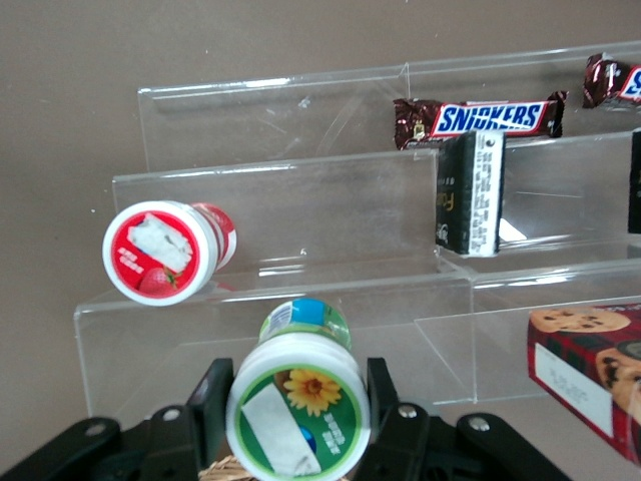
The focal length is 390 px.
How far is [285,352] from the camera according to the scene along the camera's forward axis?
0.462ft

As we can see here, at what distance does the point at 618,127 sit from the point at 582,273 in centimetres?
21.0

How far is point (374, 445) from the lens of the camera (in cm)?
8.4

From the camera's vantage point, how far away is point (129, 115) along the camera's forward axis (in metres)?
0.354

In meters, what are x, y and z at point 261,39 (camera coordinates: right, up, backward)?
(-0.058, 0.184, -0.351)

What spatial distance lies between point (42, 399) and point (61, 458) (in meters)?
0.375

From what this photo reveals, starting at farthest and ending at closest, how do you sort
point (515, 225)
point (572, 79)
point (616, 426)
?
point (572, 79)
point (515, 225)
point (616, 426)

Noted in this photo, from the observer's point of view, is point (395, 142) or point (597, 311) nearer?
point (597, 311)

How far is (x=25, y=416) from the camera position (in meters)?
0.378

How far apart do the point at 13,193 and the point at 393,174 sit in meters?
0.350

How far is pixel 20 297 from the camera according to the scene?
36.7 cm

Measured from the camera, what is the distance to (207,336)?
246 millimetres

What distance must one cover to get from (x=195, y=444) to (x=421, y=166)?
23.5cm

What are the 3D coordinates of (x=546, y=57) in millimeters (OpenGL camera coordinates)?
(207, 172, -358)

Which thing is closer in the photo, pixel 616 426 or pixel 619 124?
pixel 616 426

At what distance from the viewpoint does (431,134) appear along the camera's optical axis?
319 mm

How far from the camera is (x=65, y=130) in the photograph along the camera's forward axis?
35.4 centimetres

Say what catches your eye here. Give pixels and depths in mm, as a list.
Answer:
- green-marked lid [297, 415]: 139 mm
- red-lidded gum bottle [165, 251]: 195 mm
